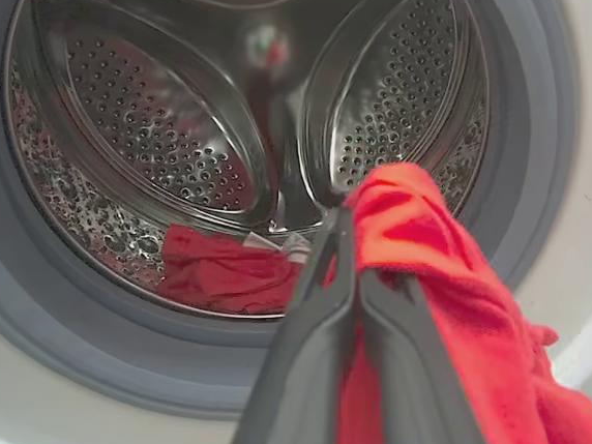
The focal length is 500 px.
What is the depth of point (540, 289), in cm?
29.7
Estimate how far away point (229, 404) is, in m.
0.299
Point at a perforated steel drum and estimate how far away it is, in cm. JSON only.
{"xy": [245, 62], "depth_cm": 55.6}
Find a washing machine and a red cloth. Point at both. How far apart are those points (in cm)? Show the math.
Washing machine: pixel (97, 0), depth ≈ 51.1 cm
Red cloth: pixel (227, 276), depth ≈ 36.2 cm
Difference in the image plane ≈ 30.5 cm
Depth difference = 51.1 − 36.2 = 14.9 cm
Distance = √(difference in the image plane² + depth difference²) = √(30.5² + 14.9²) = 33.9 cm
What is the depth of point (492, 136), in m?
0.281
